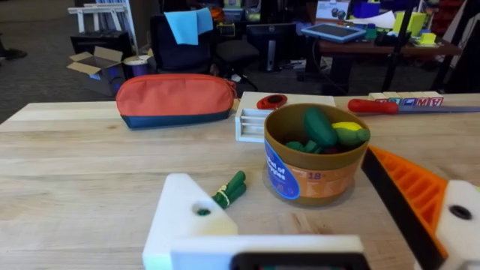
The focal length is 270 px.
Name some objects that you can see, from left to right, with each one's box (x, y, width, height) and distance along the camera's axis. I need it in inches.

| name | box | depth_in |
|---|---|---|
| cardboard box | [67, 46, 58, 49] | 107.5 |
| red pencil case | [116, 74, 120, 55] | 21.3 |
| black office chair | [149, 15, 63, 59] | 80.1 |
| blue cloth | [164, 8, 49, 37] | 69.9 |
| black office chair | [215, 40, 45, 52] | 97.3 |
| white wooden crate | [236, 92, 99, 50] | 20.4 |
| brown plastic bucket | [265, 104, 103, 102] | 13.6 |
| blue tablet | [302, 23, 64, 20] | 60.6 |
| green toy cucumber | [304, 107, 34, 41] | 14.5 |
| green toy cucumber | [334, 128, 36, 18] | 13.9 |
| alphabet block | [368, 93, 20, 10] | 23.7 |
| alphabet block | [398, 92, 18, 14] | 23.6 |
| alphabet block | [413, 92, 17, 14] | 23.6 |
| alphabet block | [423, 92, 21, 14] | 23.6 |

